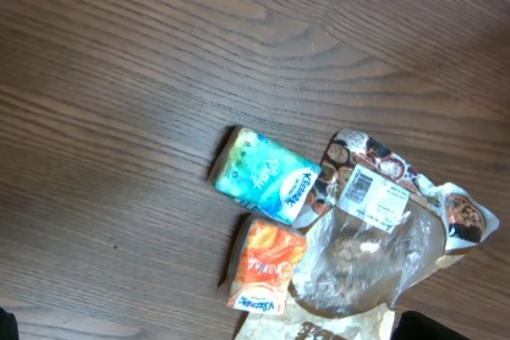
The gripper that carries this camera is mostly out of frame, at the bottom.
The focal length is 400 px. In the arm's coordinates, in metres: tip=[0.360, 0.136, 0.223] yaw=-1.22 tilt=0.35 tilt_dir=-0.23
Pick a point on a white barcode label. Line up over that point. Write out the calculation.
White barcode label: pixel (374, 199)
Spot straight below the gripper: (144, 182)
Offset right in the picture ≈ 0.185 m
Offset up in the picture ≈ -0.013 m
Picture right, in the arm's axes = (cos(yaw), sin(yaw)) = (cos(-1.22), sin(-1.22)) = (0.344, -0.939)
Picture up, in the arm's axes = (-sin(yaw), cos(yaw)) = (0.939, 0.344)
Move = offset right × picture right + offset up × picture up = 0.185 × (0.344, -0.939) + (-0.013) × (0.939, 0.344) = (0.051, -0.178) m
Goal = tip + move = (0.360, 0.136) + (0.051, -0.178) = (0.411, -0.042) m
Length of the move = √(0.051² + (-0.178)²) = 0.185 m
Lined up before moving (within 0.02 m)? 0.185 ≥ 0.02, so no
